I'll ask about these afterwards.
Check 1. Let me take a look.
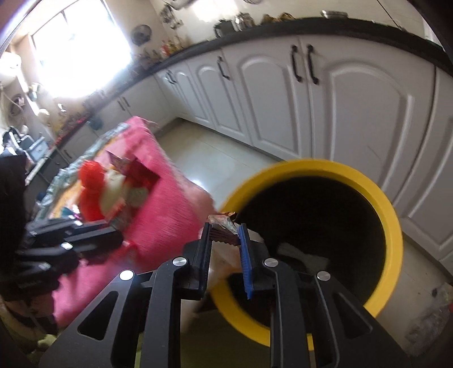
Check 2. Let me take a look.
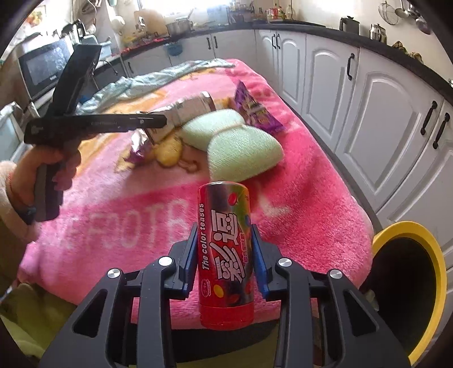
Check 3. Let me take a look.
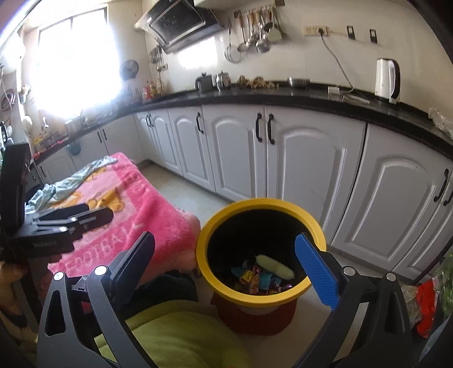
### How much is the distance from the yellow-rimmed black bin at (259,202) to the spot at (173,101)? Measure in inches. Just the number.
37.1

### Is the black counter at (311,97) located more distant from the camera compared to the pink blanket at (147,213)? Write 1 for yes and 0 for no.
1

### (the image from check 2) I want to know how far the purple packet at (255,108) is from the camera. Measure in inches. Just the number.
8.5

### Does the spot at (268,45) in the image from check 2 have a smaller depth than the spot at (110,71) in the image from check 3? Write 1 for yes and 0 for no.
1

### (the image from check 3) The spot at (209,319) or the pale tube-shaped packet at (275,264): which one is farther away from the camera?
pale tube-shaped packet at (275,264)

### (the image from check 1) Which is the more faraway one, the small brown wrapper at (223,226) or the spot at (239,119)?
spot at (239,119)

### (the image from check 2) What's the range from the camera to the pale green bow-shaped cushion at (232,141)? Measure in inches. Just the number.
6.9

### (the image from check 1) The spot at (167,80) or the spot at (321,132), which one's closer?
spot at (321,132)

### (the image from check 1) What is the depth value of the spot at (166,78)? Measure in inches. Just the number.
50.4

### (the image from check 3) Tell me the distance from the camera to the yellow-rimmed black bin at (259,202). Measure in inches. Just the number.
17.4

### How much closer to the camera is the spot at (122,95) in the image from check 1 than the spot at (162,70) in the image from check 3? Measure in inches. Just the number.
17.8

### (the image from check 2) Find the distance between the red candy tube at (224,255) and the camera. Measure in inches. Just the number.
3.6

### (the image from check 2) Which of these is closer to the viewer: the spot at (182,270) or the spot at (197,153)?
spot at (182,270)

